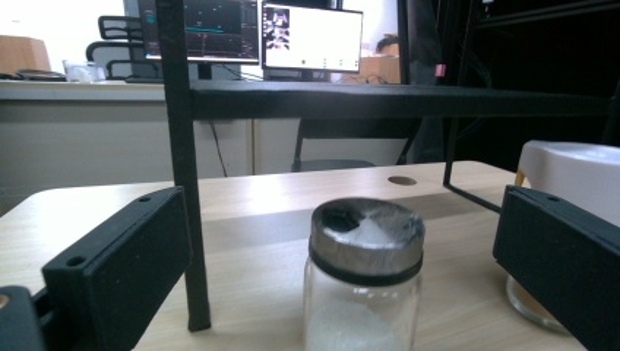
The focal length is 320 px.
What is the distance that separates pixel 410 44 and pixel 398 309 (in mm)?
1574

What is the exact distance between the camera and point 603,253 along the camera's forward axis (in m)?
0.063

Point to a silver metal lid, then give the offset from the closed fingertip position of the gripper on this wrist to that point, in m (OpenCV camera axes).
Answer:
(366,253), offset (0.016, 0.028, 0.034)

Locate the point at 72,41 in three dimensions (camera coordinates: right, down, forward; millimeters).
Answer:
(-1879, -1063, 2495)

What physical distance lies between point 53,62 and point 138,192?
333.8 centimetres

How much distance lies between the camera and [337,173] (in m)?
0.685

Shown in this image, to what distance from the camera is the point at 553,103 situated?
283mm

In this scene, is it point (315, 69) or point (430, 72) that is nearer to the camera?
point (430, 72)

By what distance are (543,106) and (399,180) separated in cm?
38.3

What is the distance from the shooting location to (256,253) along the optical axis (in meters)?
0.367

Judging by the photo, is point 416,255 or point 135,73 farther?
point 135,73

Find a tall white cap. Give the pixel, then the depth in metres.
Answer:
[578,182], 0.234 metres

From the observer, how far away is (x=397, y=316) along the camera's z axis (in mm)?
163

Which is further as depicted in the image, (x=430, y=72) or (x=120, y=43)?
(x=120, y=43)

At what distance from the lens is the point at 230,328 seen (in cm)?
25.5

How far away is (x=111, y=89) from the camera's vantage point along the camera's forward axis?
1.358 metres

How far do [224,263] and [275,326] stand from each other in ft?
0.345

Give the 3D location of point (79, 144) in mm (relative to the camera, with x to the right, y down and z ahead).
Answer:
(-1011, -140, 1386)

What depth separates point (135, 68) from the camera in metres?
2.183
